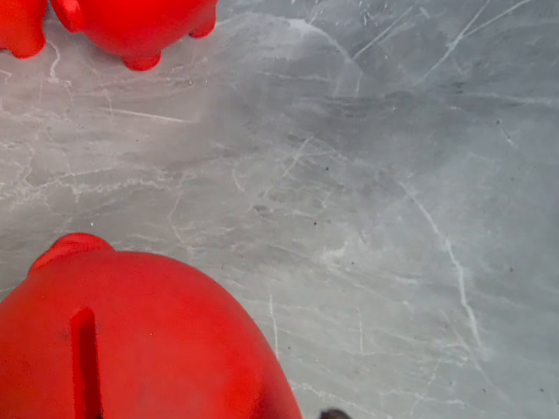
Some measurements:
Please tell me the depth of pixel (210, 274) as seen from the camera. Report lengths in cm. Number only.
26.1

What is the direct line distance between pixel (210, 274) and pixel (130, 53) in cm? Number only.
13.9

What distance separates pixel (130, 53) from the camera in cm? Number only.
28.4

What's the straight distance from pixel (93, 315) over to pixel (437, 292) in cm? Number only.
21.0

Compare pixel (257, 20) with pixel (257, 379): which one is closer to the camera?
pixel (257, 379)

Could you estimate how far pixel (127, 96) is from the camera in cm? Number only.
30.2

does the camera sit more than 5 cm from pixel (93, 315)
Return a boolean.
True

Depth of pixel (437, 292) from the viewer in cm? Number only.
28.1

